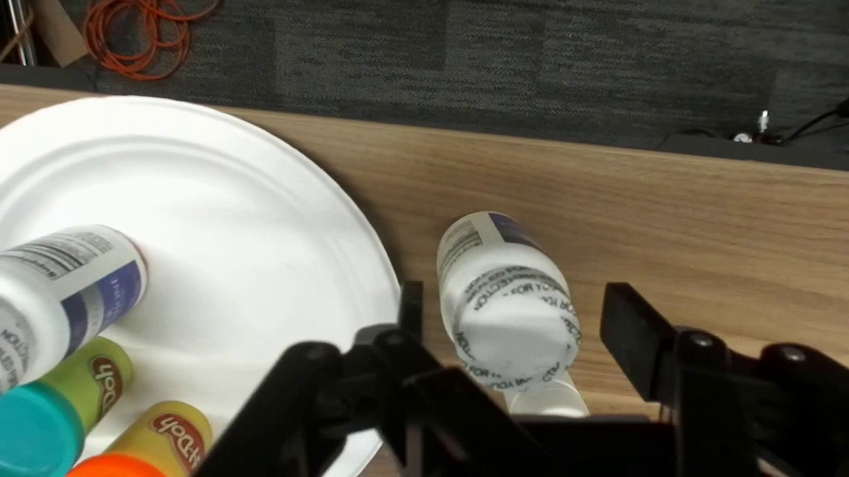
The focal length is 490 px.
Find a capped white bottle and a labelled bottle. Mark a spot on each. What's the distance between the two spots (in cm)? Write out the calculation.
Capped white bottle: at (511, 318), depth ≈ 15.1 cm
Labelled bottle: at (80, 285), depth ≈ 18.5 cm
Difference across the image ≈ 15.8 cm
Depth difference = 18.5 - 15.1 = 3.4 cm
Total distance = √(difference across the image² + depth difference²) = √(15.8² + 3.4²) = 16.2 cm
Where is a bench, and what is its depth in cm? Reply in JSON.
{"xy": [696, 218], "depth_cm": 22.9}
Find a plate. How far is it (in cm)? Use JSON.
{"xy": [259, 239], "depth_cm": 22.5}
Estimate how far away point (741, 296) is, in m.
0.241
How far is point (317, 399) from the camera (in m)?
0.100
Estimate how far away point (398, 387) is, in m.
0.106
